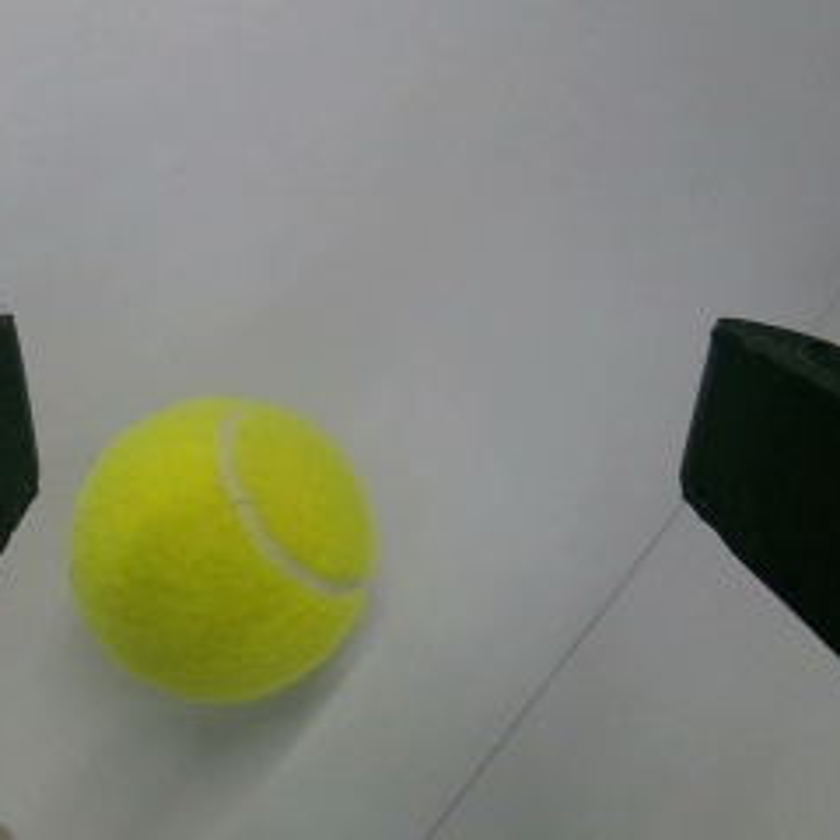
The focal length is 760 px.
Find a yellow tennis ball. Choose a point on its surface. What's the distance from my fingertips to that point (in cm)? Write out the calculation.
Where the fingertips would meet: at (345, 387), depth ≈ 10.8 cm
Yellow tennis ball: at (222, 551), depth ≈ 14.2 cm
Forward = object depth - fingertip depth = 14.2 - 10.8 = 3.4 cm
Right of the fingertips ≈ -2.1 cm
Down from the fingertips ≈ 2.9 cm
Straight-line distance = √(forward² + right² + down²) = √(3.4² + (-2.1)² + 2.9²) = 4.9 cm
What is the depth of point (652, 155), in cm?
28.1
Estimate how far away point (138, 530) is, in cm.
14.4
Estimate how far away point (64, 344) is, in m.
0.22
